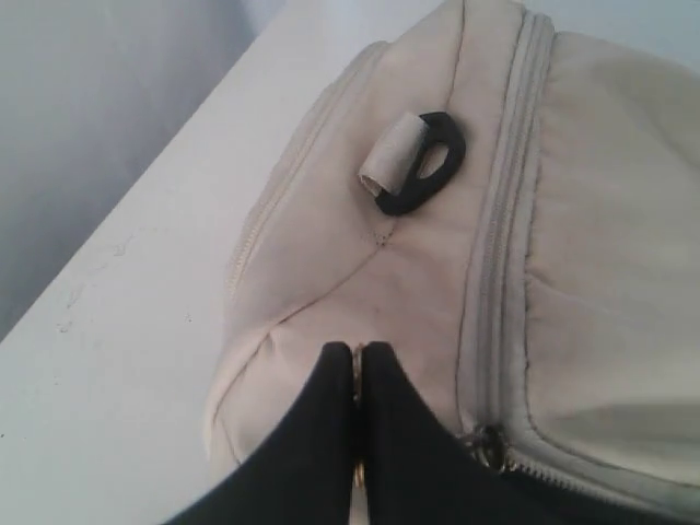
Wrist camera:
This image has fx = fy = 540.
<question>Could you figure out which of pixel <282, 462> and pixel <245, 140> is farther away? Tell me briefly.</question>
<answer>Pixel <245, 140> is the more distant one.</answer>
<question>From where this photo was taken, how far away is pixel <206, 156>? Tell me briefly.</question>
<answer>Roughly 0.503 metres.</answer>
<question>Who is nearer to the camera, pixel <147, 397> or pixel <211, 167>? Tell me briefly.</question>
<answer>Pixel <147, 397> is nearer.</answer>
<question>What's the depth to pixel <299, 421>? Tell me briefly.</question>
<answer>0.084 metres from the camera.</answer>
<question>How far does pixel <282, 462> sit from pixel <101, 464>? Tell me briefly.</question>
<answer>Best guess: 0.299 metres.</answer>
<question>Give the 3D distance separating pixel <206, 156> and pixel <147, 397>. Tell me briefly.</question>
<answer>It comes to 0.240 metres.</answer>
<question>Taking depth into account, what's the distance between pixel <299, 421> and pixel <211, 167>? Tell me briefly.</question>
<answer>Around 0.432 metres, point to point.</answer>
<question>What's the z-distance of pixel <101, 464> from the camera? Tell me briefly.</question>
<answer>Pixel <101, 464> sits about 0.319 metres away.</answer>
